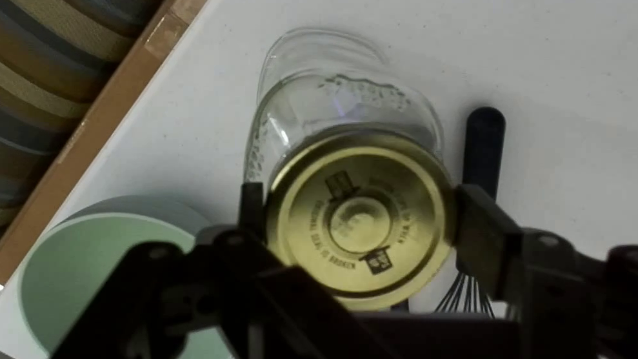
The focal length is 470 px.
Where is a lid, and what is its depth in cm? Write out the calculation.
Pixel: (360, 197)
Edge pixels: (287, 158), (440, 265)
Apparent size = √((440 - 287)² + (265 - 158)²) = 187 px
True size ≈ 6.4 cm
Depth = focal length · true size / apparent size = 470 · 6.4 / 187 = 16.1 cm
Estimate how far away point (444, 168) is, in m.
0.158
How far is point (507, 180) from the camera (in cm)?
34.5
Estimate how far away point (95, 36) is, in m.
0.372
